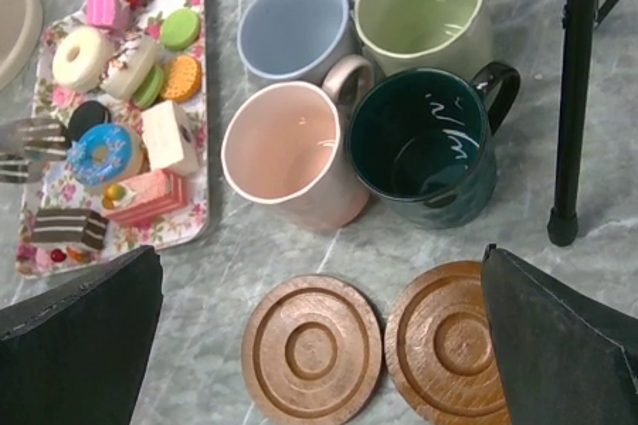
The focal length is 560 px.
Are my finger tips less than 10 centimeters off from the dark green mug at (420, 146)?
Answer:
no
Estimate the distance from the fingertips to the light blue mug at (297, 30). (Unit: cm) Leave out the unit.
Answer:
30.4
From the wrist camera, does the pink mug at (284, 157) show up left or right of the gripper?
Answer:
left
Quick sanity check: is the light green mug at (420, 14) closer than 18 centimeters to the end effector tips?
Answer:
no
